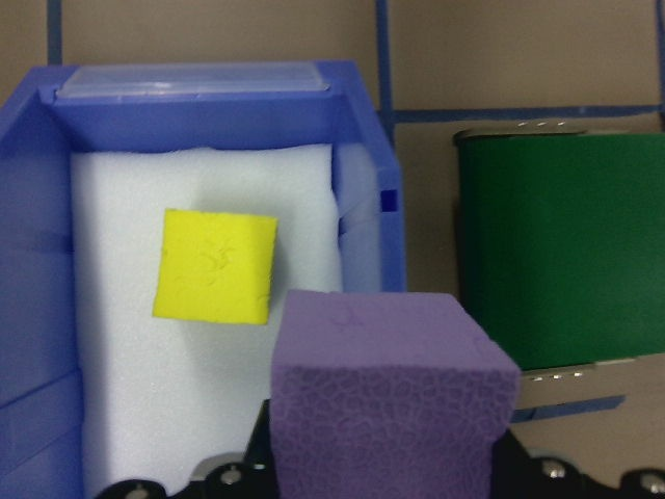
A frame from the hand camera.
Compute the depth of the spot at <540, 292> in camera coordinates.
30.7 cm
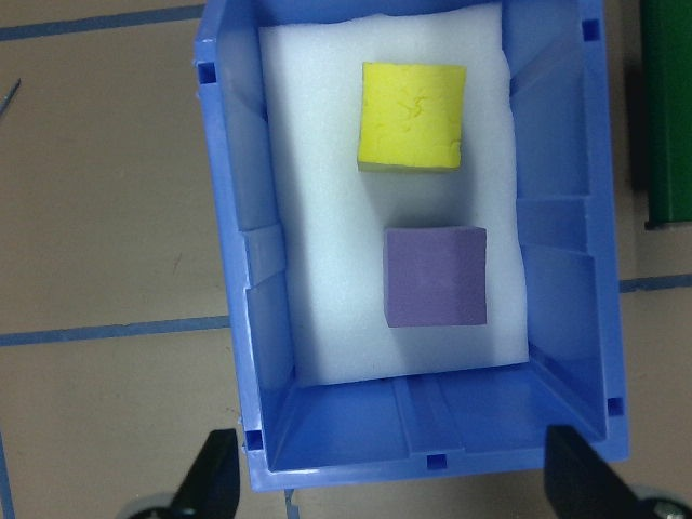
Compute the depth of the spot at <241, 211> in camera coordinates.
27.1 cm
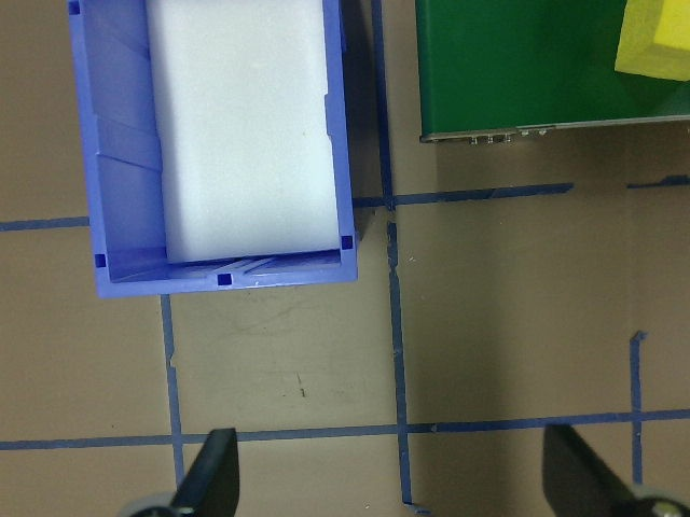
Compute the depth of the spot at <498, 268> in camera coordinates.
50.7 cm
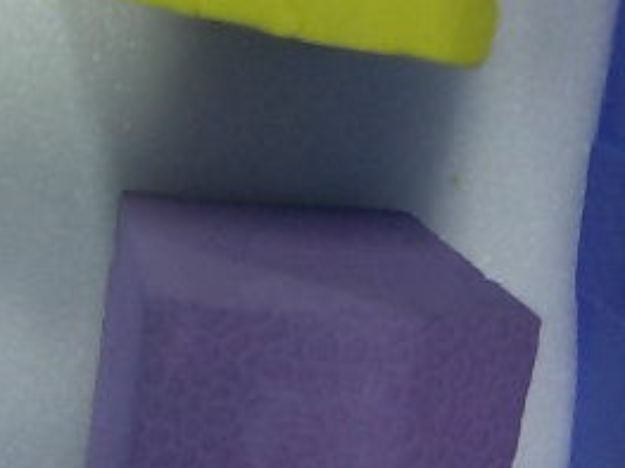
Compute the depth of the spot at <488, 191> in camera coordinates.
22.9 cm
